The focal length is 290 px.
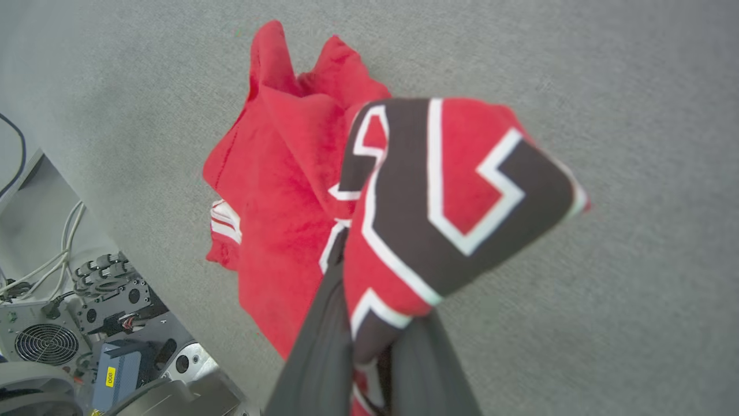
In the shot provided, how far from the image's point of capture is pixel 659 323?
0.154 meters

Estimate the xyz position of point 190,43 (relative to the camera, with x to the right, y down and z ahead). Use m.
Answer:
(-0.172, -0.156, 0.268)

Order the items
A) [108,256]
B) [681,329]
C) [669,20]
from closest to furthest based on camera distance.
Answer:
[681,329] → [669,20] → [108,256]

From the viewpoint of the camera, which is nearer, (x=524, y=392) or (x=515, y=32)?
(x=524, y=392)

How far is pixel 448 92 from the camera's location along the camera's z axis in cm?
20.3

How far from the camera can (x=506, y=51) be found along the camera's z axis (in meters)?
0.203

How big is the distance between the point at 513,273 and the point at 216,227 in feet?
0.686

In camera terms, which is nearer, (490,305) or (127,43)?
(490,305)

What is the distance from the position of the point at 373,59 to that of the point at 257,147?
117 mm

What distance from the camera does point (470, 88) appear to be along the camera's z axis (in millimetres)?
201

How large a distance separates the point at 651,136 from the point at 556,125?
0.059 meters

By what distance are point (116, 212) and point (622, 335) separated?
0.410m

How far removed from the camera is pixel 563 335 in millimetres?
162

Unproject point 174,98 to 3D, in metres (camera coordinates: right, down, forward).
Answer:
(-0.181, -0.098, 0.259)

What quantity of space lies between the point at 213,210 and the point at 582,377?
0.867 ft

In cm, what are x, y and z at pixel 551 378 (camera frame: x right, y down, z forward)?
(10.7, 10.2, 16.1)

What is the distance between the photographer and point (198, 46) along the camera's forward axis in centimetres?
26.4

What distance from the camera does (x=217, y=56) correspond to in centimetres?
25.6

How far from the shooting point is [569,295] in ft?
0.542

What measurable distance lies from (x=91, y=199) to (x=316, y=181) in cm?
29.3

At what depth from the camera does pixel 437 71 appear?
20.9 cm

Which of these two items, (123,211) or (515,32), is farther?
(123,211)

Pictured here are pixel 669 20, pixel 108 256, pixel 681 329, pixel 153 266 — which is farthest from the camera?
pixel 108 256
